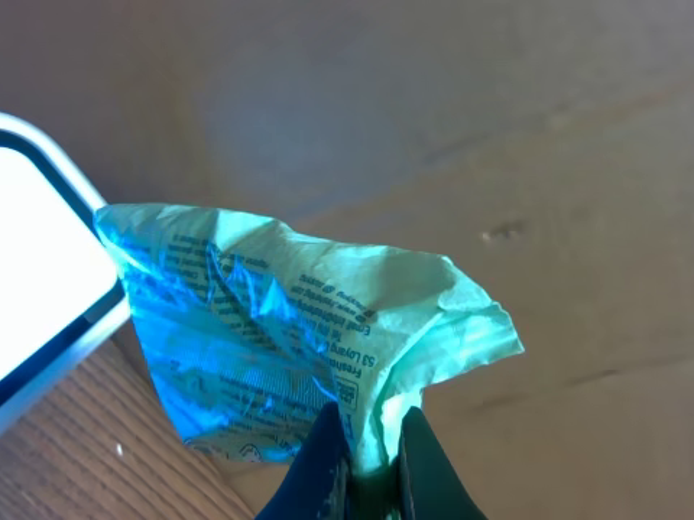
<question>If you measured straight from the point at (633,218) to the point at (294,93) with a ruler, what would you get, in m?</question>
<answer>0.158 m.</answer>
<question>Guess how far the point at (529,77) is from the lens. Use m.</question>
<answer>0.180 m.</answer>
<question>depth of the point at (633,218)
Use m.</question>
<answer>0.194 m.</answer>
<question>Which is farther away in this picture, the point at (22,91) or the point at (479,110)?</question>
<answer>The point at (22,91).</answer>
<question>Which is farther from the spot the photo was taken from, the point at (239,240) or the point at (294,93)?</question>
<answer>The point at (294,93).</answer>
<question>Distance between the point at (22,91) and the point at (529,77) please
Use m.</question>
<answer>0.234 m.</answer>
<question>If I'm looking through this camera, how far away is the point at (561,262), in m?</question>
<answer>0.210 m.</answer>
